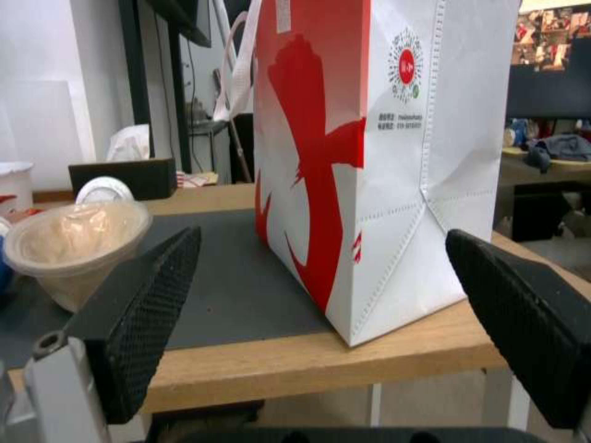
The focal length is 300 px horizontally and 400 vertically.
**Question:** Is the spot at column 386, row 112 set back farther from the camera than the spot at column 562, row 145? (yes/no)
**Answer:** no

**Question:** Is the spot at column 143, row 141 set back farther from the camera than the spot at column 333, row 312? (yes/no)
**Answer:** yes

**Question:** Is the spot at column 329, row 336 set back farther from the camera than the spot at column 359, row 56? (yes/no)
**Answer:** yes

**Question:** distance from camera to the spot at column 545, row 146 (millimeters)? A rough figure will do. Just the number.
**Answer:** 1074

